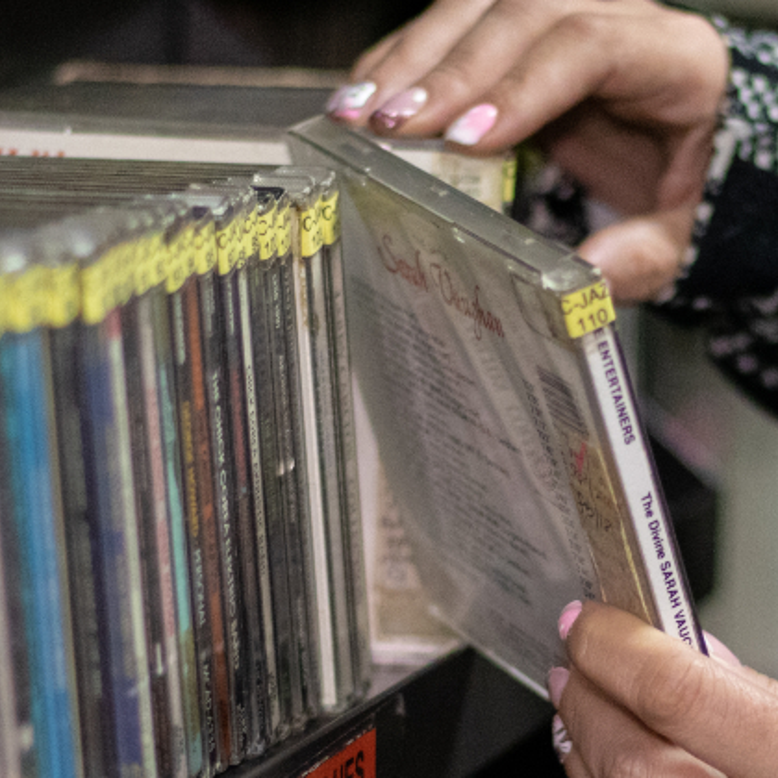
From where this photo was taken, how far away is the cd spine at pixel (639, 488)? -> 0.420 metres
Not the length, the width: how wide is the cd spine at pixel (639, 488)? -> 0.009 metres
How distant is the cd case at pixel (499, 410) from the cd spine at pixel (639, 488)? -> 0.058 metres
